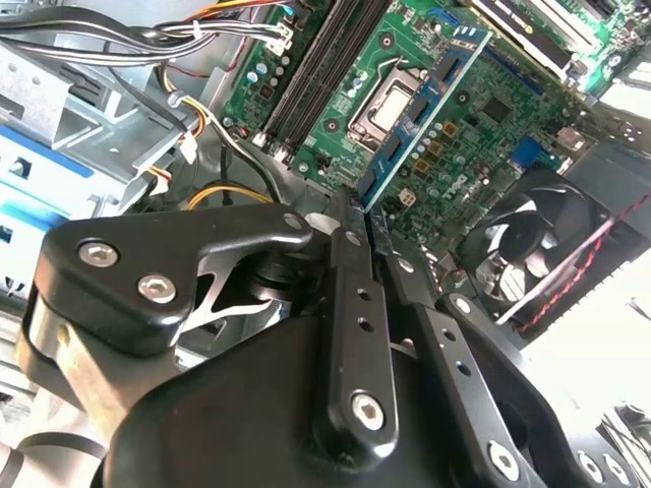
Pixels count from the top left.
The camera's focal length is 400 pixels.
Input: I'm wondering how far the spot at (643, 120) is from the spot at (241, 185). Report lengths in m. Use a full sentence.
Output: Between the spot at (241, 185) and the spot at (643, 120), the distance is 0.292 metres.
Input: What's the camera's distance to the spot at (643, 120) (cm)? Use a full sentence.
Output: The spot at (643, 120) lies at roughly 26.5 centimetres from the camera.
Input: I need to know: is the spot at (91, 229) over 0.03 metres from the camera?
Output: Yes.
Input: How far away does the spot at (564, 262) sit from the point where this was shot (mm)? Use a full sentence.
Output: From the lens, the spot at (564, 262) is about 228 millimetres away.
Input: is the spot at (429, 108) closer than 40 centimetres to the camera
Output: Yes.
